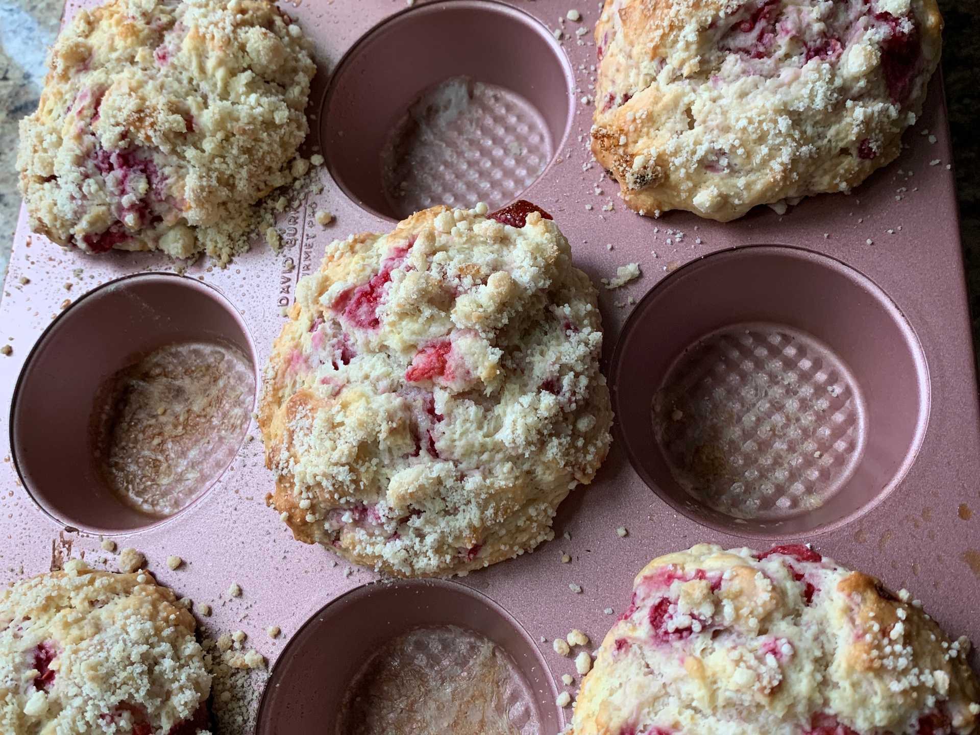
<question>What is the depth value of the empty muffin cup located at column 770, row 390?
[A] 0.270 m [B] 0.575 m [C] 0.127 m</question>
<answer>[A]</answer>
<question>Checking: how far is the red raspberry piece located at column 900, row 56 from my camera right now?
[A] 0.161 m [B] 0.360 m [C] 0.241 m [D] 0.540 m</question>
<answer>[C]</answer>
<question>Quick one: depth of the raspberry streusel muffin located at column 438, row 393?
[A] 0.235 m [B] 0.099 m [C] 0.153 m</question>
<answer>[A]</answer>
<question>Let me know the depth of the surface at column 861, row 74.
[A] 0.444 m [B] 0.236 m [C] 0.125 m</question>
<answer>[B]</answer>
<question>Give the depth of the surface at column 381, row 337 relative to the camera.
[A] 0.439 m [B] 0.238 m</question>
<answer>[B]</answer>
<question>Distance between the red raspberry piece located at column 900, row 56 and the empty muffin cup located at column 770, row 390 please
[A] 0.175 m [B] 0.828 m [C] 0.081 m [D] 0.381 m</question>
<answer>[C]</answer>
